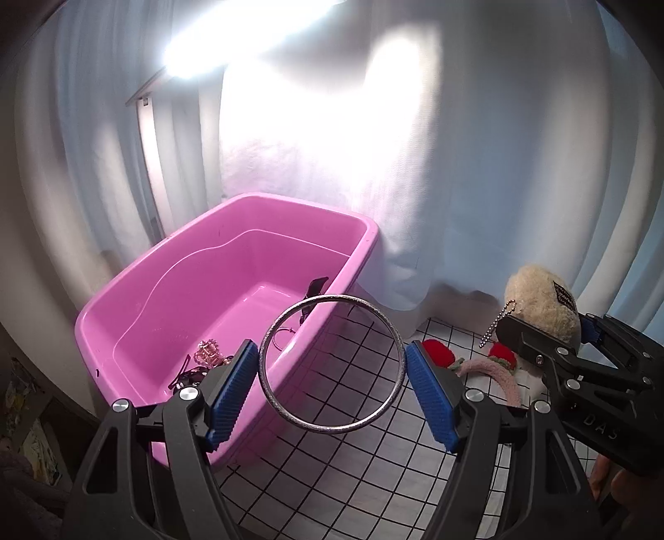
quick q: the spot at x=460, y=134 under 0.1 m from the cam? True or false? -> False.
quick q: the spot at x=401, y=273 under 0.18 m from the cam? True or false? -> False.
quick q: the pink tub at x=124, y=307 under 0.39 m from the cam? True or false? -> True.
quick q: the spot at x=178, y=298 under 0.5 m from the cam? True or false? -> True.
